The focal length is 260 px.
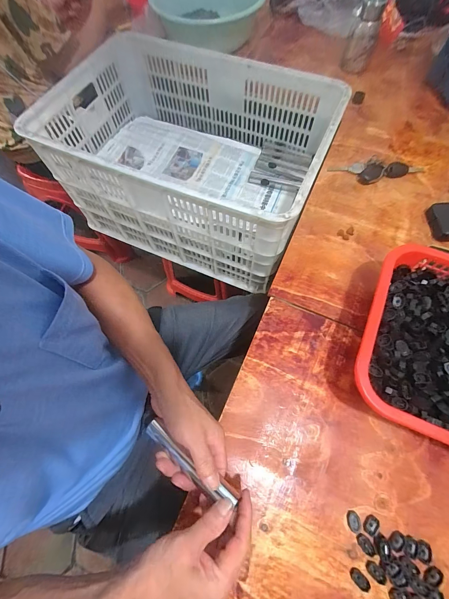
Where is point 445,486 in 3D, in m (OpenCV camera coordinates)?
(0.297, 0.250, 0.354)

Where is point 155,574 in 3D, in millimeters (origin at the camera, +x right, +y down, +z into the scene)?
(-64, 254, 244)

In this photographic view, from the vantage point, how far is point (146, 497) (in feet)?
1.449

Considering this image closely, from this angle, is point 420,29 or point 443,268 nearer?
point 443,268

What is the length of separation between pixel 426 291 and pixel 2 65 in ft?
3.162

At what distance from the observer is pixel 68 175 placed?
58.2 centimetres

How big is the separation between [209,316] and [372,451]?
381 mm

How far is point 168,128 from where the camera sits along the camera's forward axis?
75.2 centimetres

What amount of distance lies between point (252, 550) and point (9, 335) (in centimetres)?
37.4

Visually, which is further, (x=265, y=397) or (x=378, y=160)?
(x=378, y=160)

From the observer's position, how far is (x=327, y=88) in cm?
55.6

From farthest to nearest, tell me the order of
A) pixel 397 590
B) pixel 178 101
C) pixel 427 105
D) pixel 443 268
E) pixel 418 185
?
pixel 178 101 > pixel 427 105 > pixel 418 185 > pixel 443 268 > pixel 397 590

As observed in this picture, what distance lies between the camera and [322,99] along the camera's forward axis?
0.584 metres

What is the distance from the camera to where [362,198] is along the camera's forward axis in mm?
528

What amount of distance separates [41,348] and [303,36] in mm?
982

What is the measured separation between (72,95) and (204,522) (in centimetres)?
88.2

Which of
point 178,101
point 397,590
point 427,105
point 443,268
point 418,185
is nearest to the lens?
point 397,590

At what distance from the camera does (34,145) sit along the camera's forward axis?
1.767 ft

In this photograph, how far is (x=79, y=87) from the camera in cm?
62.8

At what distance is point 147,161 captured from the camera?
710 mm

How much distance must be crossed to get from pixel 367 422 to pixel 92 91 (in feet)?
2.947

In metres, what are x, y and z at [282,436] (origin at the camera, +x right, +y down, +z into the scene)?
(0.084, 0.197, 0.381)
